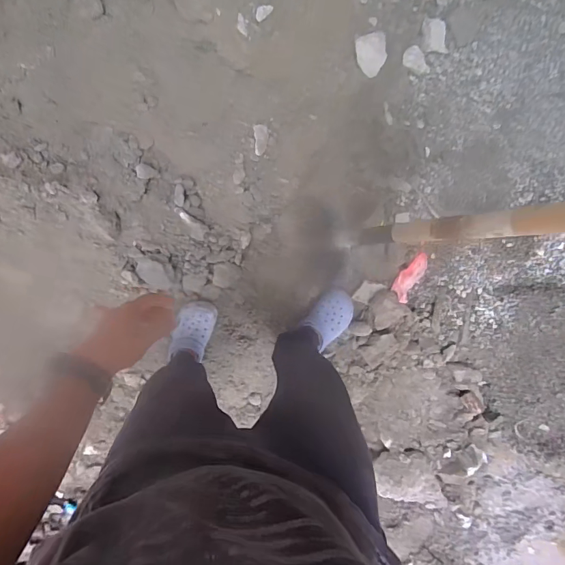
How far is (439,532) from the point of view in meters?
1.425

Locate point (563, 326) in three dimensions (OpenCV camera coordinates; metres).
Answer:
(0.896, 0.140, 1.297)

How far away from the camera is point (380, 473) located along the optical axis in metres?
1.347

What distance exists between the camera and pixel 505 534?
1.469 m

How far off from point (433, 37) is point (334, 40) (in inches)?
8.81

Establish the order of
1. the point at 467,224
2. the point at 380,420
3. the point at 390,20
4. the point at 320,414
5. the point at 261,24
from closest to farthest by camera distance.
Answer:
the point at 467,224 → the point at 320,414 → the point at 261,24 → the point at 390,20 → the point at 380,420

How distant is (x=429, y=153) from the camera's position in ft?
3.368

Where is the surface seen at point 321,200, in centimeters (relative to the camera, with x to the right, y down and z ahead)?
(10.9, -23.1, 114.9)

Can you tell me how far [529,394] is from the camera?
136.6 cm

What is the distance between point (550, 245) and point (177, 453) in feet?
3.840

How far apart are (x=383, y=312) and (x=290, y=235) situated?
0.381 meters

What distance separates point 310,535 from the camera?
0.933 feet

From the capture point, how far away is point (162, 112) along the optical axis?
3.082ft

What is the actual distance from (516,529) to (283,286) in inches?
48.51

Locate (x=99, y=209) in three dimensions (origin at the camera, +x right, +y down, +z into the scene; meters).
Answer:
(-0.454, -0.182, 1.010)

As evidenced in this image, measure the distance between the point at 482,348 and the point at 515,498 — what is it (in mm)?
597

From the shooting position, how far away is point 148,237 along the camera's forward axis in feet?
3.662

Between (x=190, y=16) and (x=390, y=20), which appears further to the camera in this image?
(x=390, y=20)

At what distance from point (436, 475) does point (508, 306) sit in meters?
0.613

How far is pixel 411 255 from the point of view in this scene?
3.950 ft

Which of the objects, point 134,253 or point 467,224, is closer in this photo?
point 467,224

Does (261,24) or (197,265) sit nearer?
(261,24)

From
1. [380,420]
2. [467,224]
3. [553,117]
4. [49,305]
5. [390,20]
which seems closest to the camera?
[467,224]
